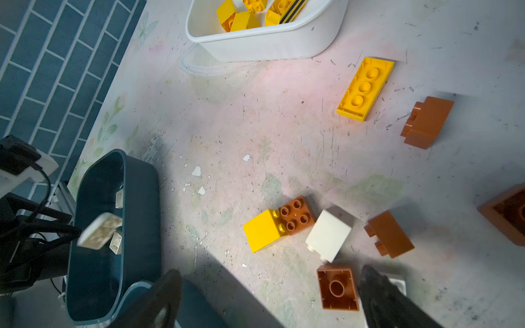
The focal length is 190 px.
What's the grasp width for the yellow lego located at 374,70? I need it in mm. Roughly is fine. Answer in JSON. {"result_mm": 32}
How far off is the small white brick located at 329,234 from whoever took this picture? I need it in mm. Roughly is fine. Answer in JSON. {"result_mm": 190}
